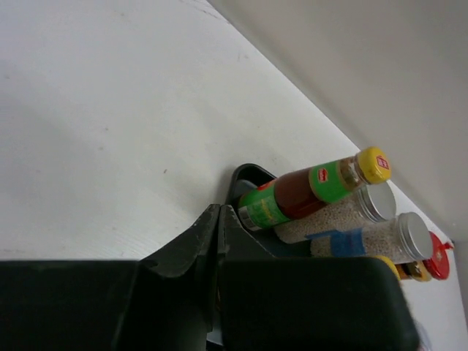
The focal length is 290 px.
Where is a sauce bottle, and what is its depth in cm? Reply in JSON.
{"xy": [303, 191], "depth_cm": 28.7}
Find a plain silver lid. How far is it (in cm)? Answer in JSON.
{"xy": [414, 235], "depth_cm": 33.3}
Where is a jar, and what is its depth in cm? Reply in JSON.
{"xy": [371, 205], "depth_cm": 29.8}
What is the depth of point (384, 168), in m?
0.245
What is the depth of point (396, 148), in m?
0.667
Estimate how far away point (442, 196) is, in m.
0.731
